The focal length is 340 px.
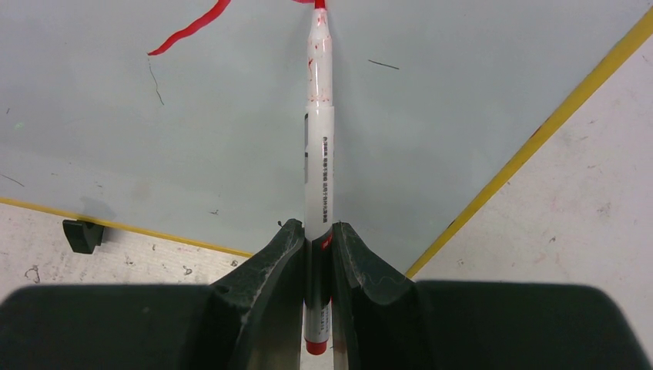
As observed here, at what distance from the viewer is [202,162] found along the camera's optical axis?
175 mm

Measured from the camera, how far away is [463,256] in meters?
0.28

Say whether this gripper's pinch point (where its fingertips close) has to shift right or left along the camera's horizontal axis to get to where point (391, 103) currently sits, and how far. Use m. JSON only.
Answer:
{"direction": "right", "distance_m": 0.030}

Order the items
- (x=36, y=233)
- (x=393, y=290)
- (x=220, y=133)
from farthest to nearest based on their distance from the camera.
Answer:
(x=36, y=233), (x=220, y=133), (x=393, y=290)

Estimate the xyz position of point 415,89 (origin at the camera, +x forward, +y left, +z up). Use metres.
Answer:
(0.126, -0.034, 0.036)

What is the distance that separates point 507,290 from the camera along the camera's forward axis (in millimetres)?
32

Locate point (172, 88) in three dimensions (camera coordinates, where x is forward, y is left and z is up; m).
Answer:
(0.141, 0.064, 0.041)

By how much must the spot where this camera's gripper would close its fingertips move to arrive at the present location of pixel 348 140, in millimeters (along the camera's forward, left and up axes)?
(0, -14, 38)

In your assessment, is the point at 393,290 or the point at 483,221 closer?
the point at 393,290

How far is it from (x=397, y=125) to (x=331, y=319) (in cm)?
8.1

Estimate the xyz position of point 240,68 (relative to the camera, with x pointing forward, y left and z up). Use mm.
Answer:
(129, 32, 45)

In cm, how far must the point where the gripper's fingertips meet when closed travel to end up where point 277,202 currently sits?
4.9

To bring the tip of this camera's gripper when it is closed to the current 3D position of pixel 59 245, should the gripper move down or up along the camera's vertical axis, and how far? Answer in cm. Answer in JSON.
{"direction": "down", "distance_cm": 3.0}

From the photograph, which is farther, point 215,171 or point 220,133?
point 215,171

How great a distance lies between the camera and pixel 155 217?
225mm

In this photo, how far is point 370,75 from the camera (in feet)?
0.41

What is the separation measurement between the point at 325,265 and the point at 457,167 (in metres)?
0.08

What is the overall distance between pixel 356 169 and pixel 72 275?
247 mm

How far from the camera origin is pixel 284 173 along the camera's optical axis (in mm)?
173

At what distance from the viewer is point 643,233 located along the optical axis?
11.63 inches

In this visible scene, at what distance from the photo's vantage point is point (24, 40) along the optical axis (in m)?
0.13

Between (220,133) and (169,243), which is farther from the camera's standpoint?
(169,243)

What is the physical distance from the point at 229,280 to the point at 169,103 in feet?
0.33

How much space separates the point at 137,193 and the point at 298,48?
14.6cm

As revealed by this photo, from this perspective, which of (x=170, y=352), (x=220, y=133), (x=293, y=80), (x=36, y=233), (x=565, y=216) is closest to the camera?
(x=170, y=352)

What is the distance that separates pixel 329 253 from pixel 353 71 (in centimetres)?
6.7

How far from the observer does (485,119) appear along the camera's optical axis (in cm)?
13.1
